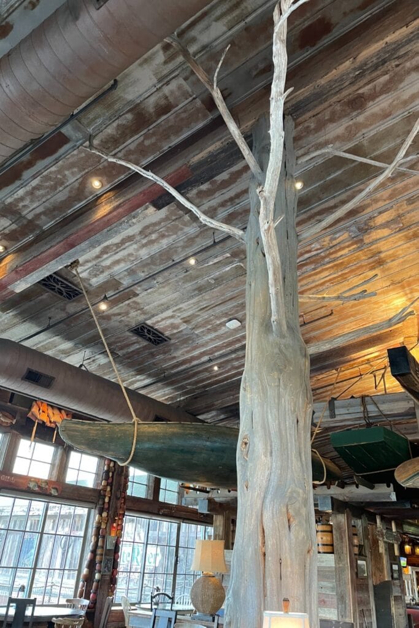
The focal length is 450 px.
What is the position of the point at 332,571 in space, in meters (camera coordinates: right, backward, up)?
(2.00, -7.31, -4.20)

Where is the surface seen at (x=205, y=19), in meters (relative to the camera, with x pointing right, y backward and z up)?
(-0.02, -2.72, 1.79)

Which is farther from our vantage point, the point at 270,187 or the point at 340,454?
the point at 340,454

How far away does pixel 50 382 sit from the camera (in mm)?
4625

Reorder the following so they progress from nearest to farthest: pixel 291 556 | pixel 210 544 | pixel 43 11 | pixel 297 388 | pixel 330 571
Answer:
1. pixel 291 556
2. pixel 297 388
3. pixel 43 11
4. pixel 210 544
5. pixel 330 571

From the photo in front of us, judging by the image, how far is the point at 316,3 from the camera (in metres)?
2.74

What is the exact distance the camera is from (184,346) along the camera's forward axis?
587 cm

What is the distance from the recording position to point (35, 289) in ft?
15.2

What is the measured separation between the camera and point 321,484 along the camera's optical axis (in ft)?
22.9

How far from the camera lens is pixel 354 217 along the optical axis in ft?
13.8

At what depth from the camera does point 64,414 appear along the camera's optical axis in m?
6.98

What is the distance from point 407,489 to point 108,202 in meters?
6.30

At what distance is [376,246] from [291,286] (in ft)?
8.50

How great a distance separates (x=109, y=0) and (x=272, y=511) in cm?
232

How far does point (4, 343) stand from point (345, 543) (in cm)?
628

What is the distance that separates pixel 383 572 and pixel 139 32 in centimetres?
1076

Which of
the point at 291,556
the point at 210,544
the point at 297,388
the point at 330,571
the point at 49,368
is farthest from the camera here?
the point at 330,571

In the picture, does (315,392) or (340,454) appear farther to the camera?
(315,392)

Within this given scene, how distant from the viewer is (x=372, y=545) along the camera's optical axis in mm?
9391

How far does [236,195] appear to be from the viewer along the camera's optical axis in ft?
12.5

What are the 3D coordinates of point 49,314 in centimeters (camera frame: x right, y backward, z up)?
(-176, -496, 0)

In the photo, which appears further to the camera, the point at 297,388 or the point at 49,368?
the point at 49,368

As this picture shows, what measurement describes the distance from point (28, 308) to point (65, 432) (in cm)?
237
